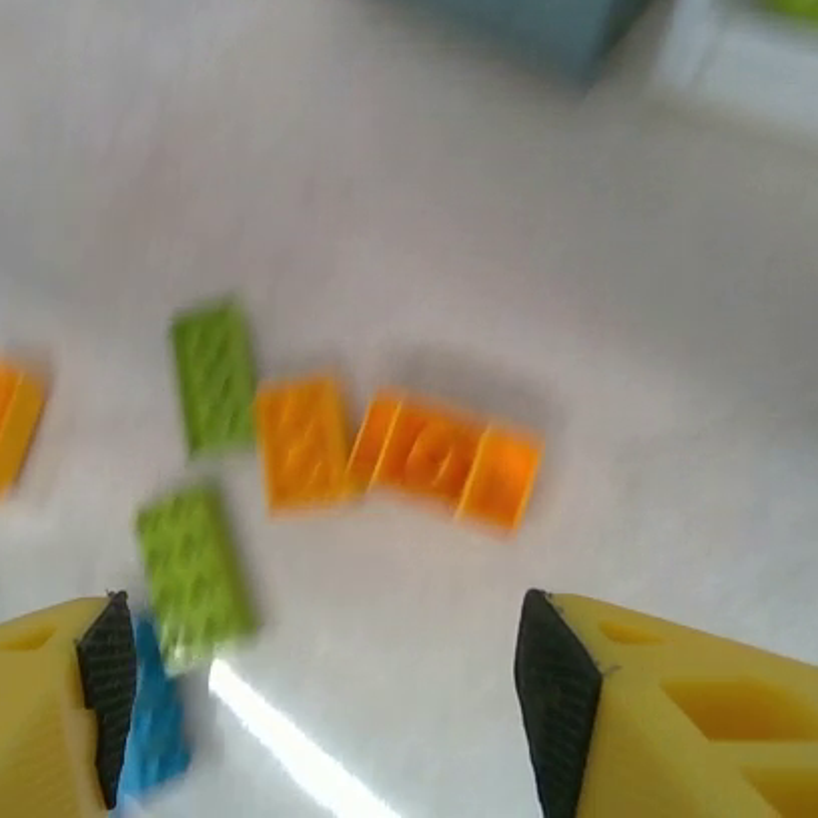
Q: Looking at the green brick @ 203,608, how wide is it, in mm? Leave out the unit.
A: 35
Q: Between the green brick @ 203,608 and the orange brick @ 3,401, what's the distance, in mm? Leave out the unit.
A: 134
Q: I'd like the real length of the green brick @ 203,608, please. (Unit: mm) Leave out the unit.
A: 63
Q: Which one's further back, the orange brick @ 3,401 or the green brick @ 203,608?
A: orange brick
